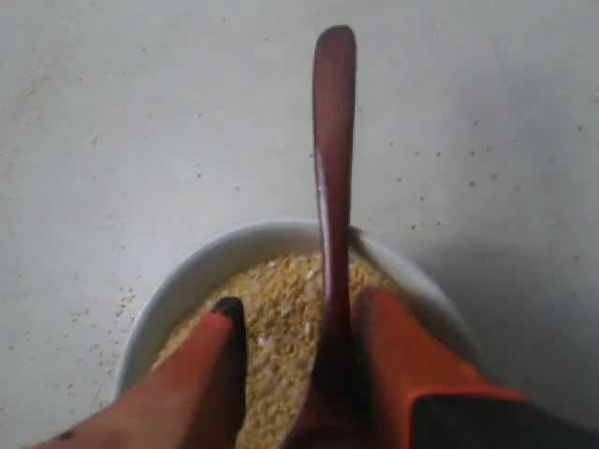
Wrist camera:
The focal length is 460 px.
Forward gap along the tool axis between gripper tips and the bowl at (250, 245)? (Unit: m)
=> 0.043 meters from the fingertips.
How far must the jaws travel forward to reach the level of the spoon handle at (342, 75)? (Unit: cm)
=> I'd say 2.0 centimeters.
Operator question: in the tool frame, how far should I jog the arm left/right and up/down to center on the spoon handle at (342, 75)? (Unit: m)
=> Shift 0.010 meters to the right and 0.064 meters up.
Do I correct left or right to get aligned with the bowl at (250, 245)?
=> Left.
